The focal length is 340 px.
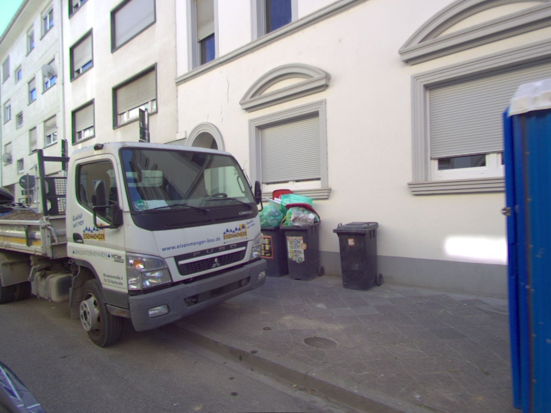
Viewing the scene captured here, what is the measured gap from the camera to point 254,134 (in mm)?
7921

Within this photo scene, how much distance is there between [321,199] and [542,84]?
490cm

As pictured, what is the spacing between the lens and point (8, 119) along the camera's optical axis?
2446 centimetres

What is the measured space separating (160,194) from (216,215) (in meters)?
0.81

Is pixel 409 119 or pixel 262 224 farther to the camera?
pixel 409 119

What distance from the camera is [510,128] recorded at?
15.8 ft

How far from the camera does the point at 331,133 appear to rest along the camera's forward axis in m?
6.49

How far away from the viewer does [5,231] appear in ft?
16.9

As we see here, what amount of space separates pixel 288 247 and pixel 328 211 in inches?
41.5

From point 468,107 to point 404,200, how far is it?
164 cm

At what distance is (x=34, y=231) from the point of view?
4.45 meters

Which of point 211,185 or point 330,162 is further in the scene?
point 330,162

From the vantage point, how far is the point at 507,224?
4684 mm

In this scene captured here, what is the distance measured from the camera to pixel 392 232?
5.74 meters

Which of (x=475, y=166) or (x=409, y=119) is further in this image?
(x=409, y=119)

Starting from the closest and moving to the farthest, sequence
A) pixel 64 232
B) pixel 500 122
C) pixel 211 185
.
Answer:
pixel 211 185, pixel 64 232, pixel 500 122

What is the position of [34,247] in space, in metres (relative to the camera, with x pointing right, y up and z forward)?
(-3.08, -0.51, 4.42)

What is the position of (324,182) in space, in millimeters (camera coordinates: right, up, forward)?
(958, 446, 6643)

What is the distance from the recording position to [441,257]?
206 inches

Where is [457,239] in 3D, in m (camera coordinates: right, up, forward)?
(2.69, -0.47, 5.07)

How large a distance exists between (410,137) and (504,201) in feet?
5.36

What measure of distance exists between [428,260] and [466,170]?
56.4 inches

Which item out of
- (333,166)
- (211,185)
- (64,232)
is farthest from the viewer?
(333,166)
